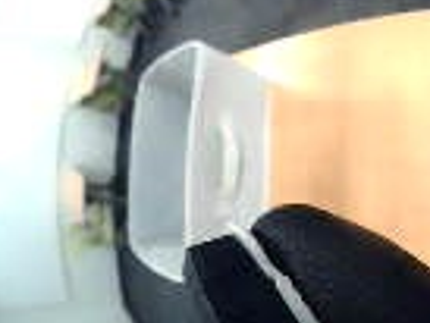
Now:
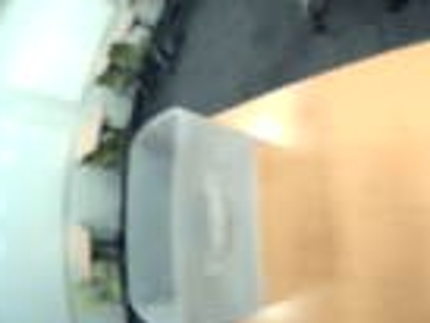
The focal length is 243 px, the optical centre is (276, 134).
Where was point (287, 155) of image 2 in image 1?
[303, 102]
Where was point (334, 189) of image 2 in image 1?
[349, 140]
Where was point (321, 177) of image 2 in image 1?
[337, 127]
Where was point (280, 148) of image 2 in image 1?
[297, 95]
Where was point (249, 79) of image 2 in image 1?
[258, 27]
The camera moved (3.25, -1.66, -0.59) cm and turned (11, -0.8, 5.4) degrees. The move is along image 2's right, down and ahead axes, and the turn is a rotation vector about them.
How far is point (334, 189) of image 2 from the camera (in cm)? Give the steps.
Match in image 1: (349, 140)
Lens distortion: small
Corrected for the turn = (349, 140) rotated by (-11, 0.8, -5.4) degrees = (357, 180)
Shift in x = 357 - 334 = 23 px
Pixels from centre = 357 - 276 = 81 px
Depth = (focal length * move right - pixels from centre * move ahead) / shift = (243 * 3.25 - 81 * (-0.59)) / 23 = (789.75 - (-47.79)) / 23 = 837.54 / 23 = 36.4 cm
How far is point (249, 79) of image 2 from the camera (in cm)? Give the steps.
Match in image 1: (258, 27)
Lens distortion: too large to triangulate
Estimated depth: about 148.7 cm
